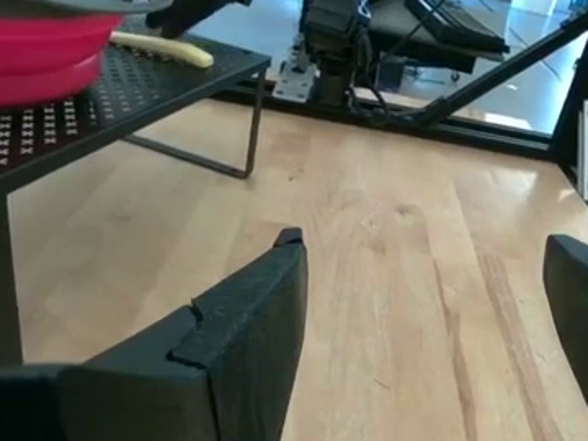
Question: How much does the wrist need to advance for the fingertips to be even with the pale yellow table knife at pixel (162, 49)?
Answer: About 0.363 m

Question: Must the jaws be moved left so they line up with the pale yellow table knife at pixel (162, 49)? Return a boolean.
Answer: True

